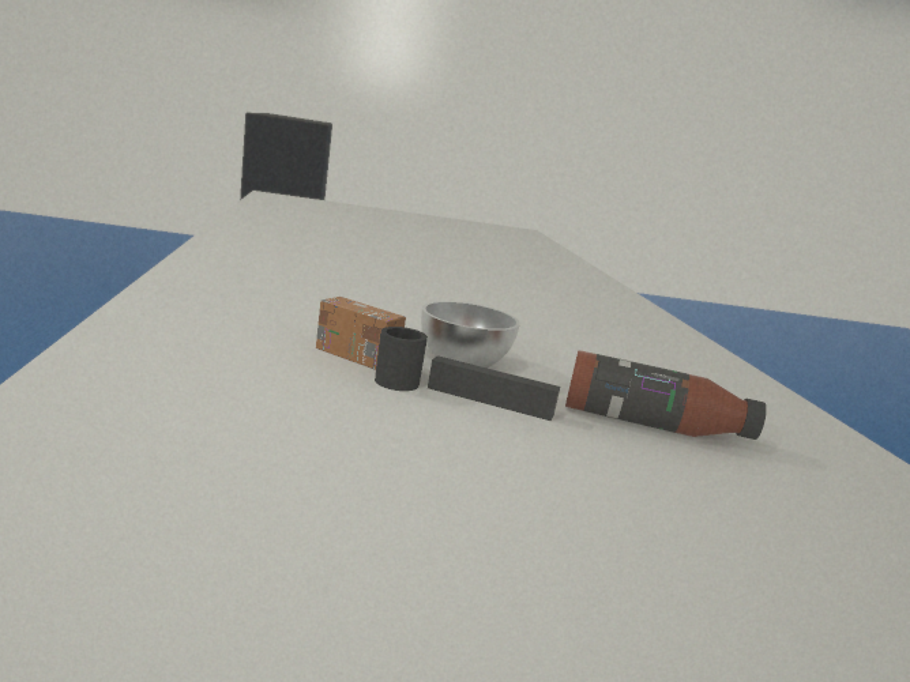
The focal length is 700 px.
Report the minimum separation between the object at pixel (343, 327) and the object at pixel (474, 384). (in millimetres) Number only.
42

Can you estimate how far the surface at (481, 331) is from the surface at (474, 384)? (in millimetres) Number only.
57

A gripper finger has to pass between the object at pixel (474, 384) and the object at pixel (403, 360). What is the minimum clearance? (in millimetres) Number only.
7

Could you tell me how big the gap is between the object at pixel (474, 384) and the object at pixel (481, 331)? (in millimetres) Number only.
30

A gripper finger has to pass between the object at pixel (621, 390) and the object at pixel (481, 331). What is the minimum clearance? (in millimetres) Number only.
59

